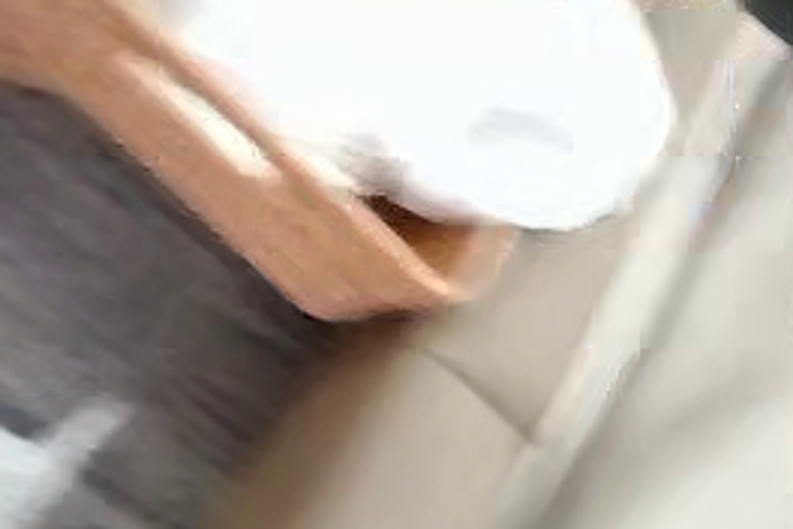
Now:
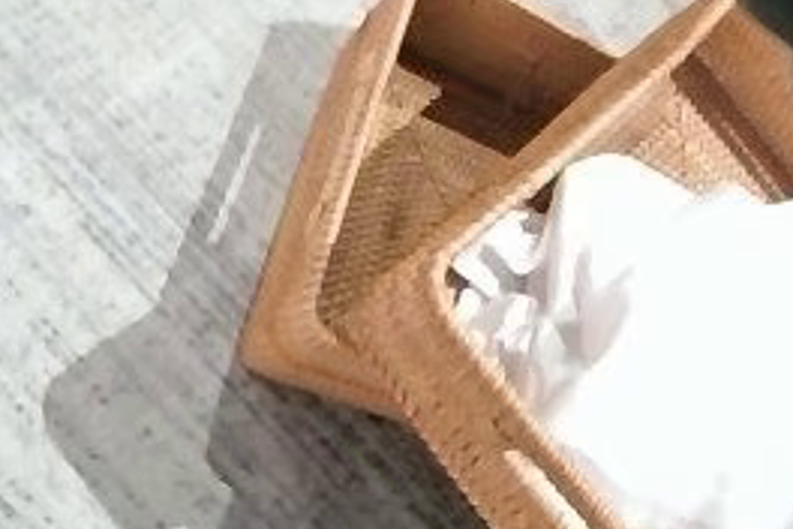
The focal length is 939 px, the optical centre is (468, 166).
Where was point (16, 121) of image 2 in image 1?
out of view
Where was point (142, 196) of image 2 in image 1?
out of view
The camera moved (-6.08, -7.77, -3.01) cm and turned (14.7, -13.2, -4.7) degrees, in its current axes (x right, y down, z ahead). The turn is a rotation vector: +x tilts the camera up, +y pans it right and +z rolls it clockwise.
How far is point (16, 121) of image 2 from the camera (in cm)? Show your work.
Same point in image 1: out of view, so can't triangulate
Depth by eye ≈ 55.6 cm
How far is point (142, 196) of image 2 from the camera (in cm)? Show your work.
Same point in image 1: out of view, so can't triangulate
Depth by eye ≈ 57.8 cm
